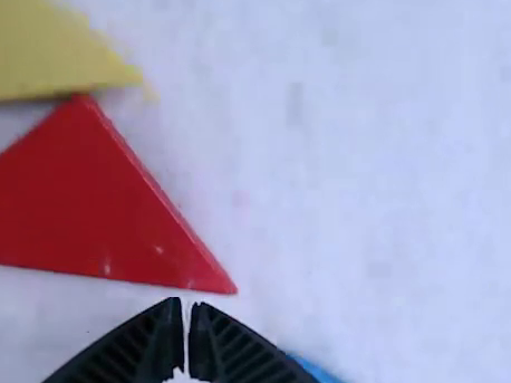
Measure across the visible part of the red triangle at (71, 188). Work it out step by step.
Real span ~ 4.8 cm
Edges: (61, 272), (84, 96)
Apparent span = sqrt((84 - 61)**2 + (272 - 96)**2) = 177 px
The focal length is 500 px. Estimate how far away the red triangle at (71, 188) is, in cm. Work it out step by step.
Depth = focal length * real span / apparent span = 500 * 4.8 / 177 = 13.6 cm
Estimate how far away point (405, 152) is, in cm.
13.6
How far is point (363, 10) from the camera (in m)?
0.128
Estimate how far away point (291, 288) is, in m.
0.145
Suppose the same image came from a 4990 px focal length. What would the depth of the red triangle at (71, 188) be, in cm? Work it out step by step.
Depth = focal length * real span / apparent span = 4990 * 4.8 / 177 = 135.3 cm
